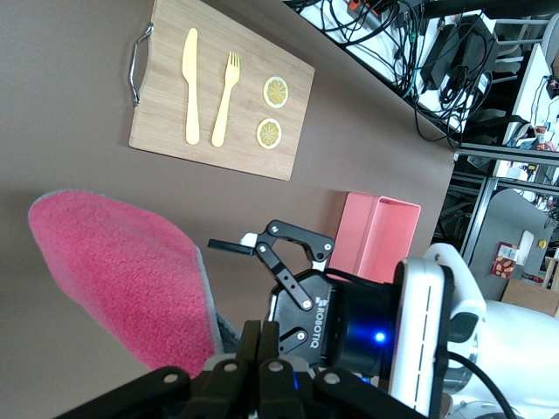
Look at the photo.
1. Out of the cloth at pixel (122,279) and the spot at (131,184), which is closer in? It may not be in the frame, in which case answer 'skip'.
cloth at pixel (122,279)
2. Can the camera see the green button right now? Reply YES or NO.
NO
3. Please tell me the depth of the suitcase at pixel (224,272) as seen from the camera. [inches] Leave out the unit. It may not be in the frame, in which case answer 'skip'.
skip
